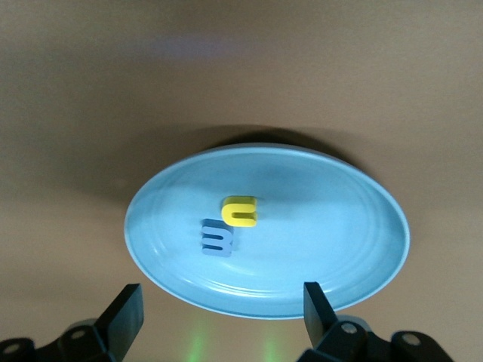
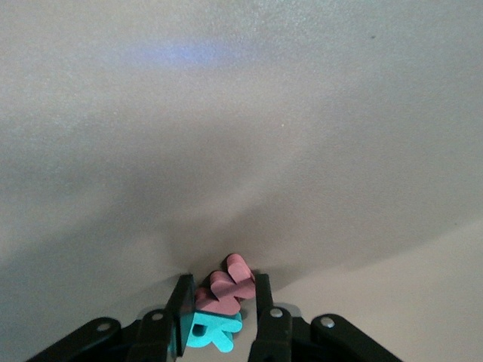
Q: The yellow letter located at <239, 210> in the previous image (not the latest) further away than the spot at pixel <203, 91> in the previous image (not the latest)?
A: Yes.
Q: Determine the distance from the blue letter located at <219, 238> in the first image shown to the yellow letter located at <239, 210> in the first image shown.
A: Around 0.038 m, point to point.
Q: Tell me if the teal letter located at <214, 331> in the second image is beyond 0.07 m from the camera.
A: Yes.
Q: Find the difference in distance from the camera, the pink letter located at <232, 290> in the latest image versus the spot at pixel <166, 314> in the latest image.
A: My estimate is 0.033 m.
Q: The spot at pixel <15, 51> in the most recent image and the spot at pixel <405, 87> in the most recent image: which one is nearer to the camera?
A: Pretty sure it's the spot at pixel <15, 51> in the most recent image.
